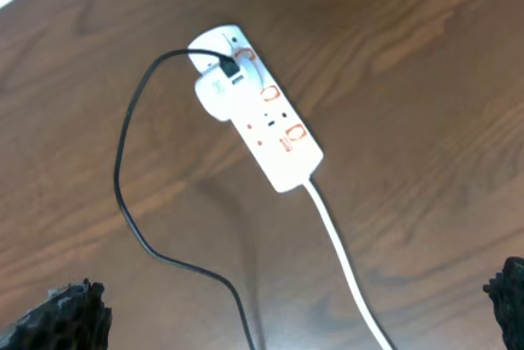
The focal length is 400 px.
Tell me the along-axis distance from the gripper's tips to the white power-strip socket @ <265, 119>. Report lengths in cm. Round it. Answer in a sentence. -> The forward distance from the fingertips along the approach axis to the white power-strip socket @ <265, 119> is 34 cm.
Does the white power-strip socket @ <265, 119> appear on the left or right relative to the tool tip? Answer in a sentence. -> To grasp the white power-strip socket @ <265, 119>, the jaws have to slide left.
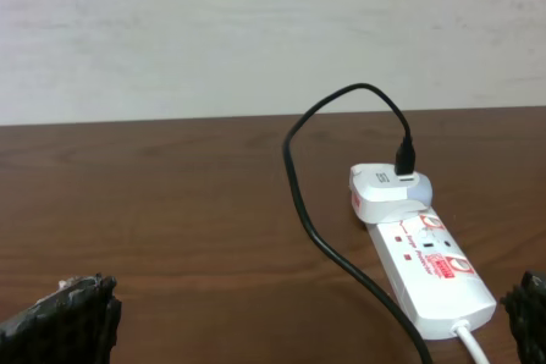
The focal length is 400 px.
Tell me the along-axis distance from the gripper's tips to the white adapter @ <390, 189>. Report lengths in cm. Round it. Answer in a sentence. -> The forward distance from the fingertips along the approach axis to the white adapter @ <390, 189> is 24 cm.
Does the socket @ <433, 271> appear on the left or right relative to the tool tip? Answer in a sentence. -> To grasp the socket @ <433, 271>, the jaws have to slide right.
